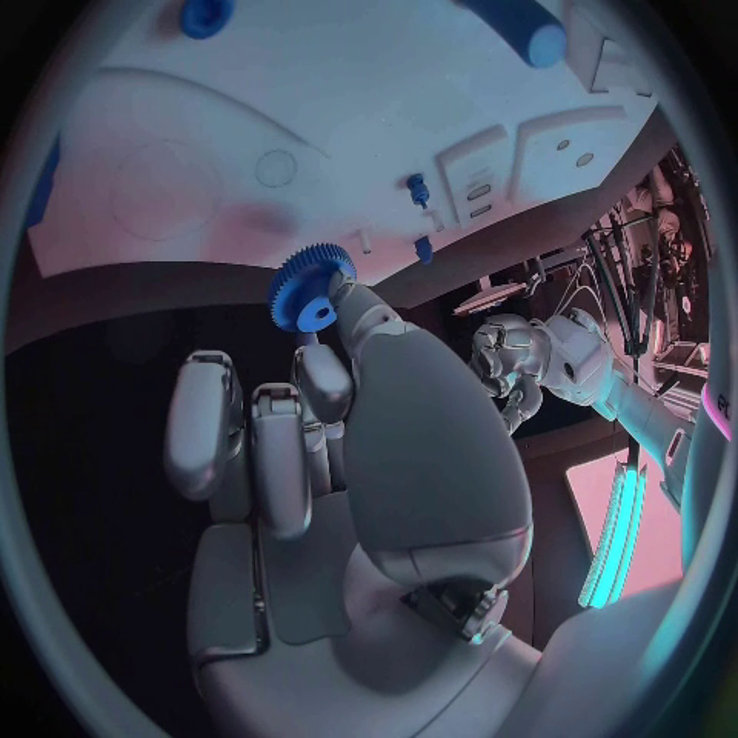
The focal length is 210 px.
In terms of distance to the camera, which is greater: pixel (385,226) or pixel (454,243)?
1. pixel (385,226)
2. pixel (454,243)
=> 2
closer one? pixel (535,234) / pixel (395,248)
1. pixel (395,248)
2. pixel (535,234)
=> 1
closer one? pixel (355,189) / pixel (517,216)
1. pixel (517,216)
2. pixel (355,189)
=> 2
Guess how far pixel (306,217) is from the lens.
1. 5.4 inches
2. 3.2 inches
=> 1
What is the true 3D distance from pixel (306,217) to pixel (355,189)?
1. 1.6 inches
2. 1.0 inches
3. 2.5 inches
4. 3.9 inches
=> 1
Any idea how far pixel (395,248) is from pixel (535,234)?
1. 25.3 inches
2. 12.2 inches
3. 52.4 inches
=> 2
